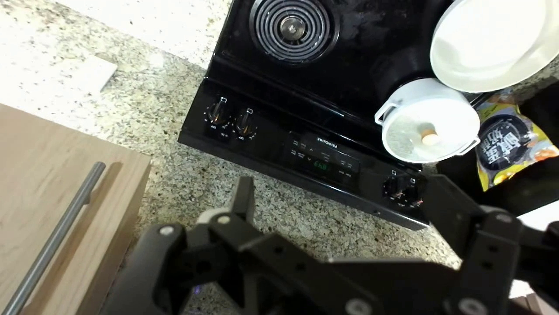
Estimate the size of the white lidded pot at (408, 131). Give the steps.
Real span ≈ 25.7 cm
Edges: (414, 80), (440, 160)
Span in pixels = √((440 − 414)² + (160 − 80)²) = 84 px
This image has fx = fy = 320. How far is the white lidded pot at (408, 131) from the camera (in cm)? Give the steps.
Distance = focal length × real span ÷ span in pixels = 320 × 25.7 ÷ 84 = 97.9 cm
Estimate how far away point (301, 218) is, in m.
0.901
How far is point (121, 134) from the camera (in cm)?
79.1
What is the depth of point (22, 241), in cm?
32.2
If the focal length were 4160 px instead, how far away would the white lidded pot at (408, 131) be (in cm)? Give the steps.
Distance = focal length × real span ÷ span in pixels = 4160 × 25.7 ÷ 84 = 1272.8 cm
